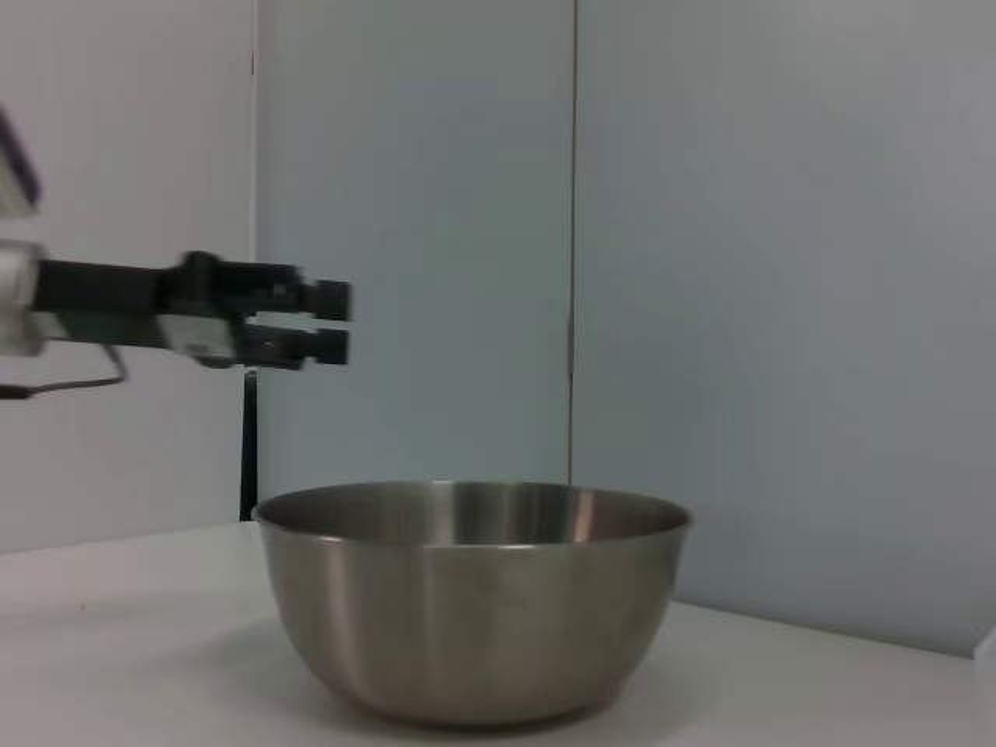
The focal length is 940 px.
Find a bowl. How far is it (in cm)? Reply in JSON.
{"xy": [469, 598], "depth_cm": 40.1}
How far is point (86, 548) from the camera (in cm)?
83.5
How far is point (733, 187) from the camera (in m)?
0.66
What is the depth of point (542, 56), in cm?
74.4
